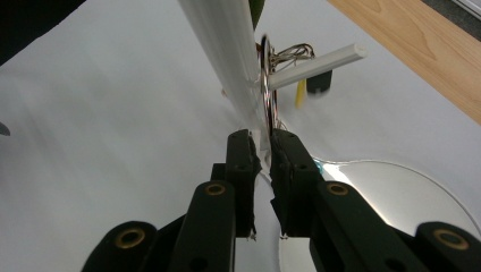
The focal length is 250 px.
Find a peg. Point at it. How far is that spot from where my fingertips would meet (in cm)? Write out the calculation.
Where the fingertips would meet: pixel (259, 150), depth ≈ 11.2 cm
Peg: pixel (317, 60), depth ≈ 11.0 cm
Forward = object depth − fingertip depth = 11.0 − 11.2 = -0.2 cm
Right of the fingertips ≈ 2.5 cm
Down from the fingertips ≈ -4.0 cm
Distance = √(forward² + right² + down²) = √((-0.2)² + 2.5² + (-4.0)²) = 4.7 cm
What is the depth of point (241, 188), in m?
0.08
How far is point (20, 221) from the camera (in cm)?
29.5
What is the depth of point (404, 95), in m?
0.25
